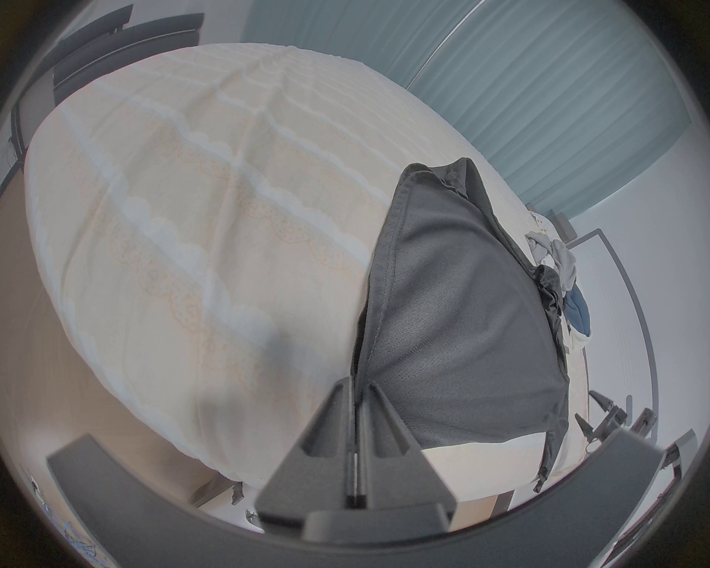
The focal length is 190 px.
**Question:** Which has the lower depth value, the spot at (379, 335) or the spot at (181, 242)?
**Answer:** The spot at (181, 242).

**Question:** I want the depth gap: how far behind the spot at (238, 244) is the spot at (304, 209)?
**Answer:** 2.9cm.

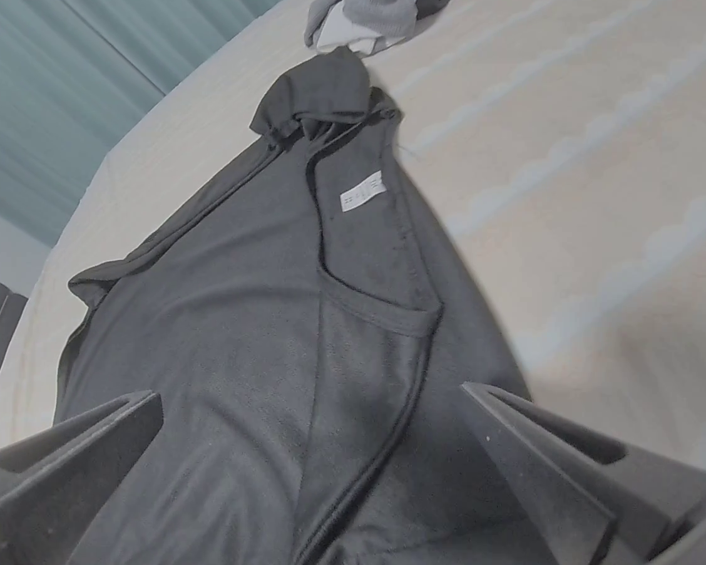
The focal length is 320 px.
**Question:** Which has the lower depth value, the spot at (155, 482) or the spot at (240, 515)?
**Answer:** The spot at (240, 515).

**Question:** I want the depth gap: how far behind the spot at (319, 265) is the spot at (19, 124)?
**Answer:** 85.2cm.

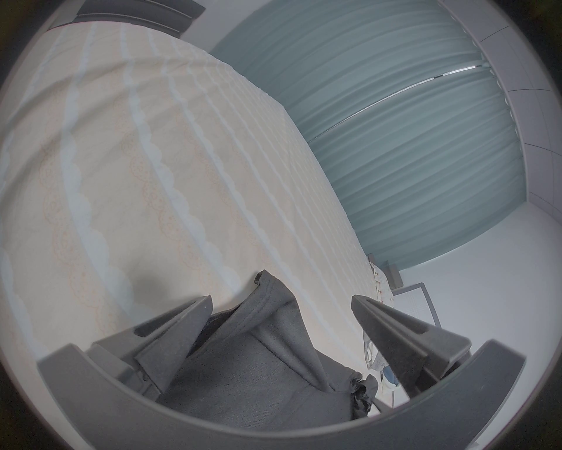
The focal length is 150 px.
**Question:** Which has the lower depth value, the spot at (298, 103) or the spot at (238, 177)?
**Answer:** The spot at (238, 177).

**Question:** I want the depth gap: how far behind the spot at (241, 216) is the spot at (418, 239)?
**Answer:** 105.5cm.

